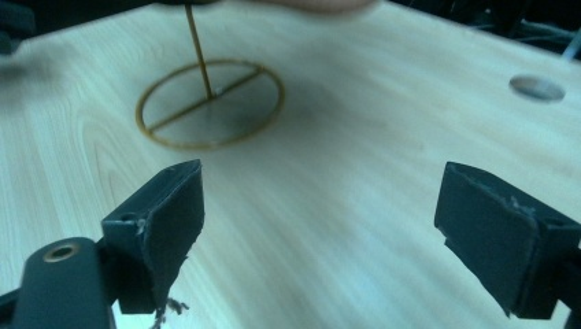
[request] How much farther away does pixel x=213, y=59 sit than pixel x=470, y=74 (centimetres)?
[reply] 5.1 cm
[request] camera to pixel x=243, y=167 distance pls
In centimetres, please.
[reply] 25.7 cm
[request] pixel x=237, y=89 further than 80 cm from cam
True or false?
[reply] False
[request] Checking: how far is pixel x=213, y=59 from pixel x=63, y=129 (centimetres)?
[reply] 18.8 cm
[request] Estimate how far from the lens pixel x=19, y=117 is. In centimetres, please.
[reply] 32.0 cm
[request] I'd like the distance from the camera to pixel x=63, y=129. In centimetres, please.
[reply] 30.2 cm
